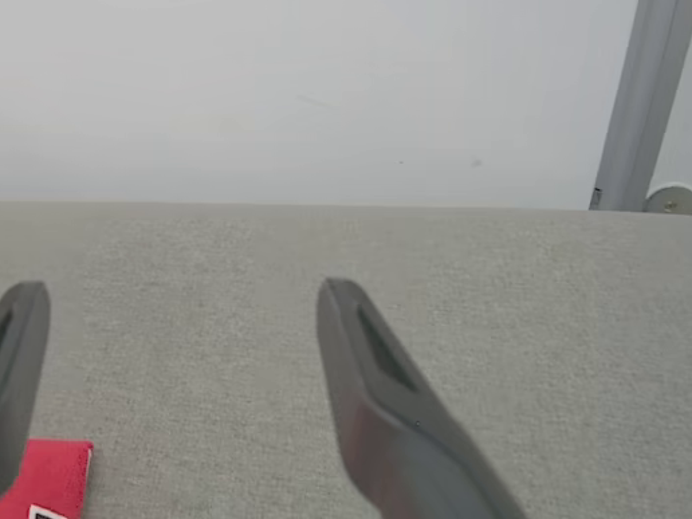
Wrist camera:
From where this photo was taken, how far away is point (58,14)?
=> Roughly 0.541 m
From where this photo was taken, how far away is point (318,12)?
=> Roughly 0.557 m
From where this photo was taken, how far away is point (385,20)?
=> Roughly 0.565 m
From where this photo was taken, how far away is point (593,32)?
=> Roughly 0.580 m
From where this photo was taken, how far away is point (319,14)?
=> Roughly 0.558 m
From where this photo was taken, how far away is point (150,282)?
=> Roughly 0.404 m
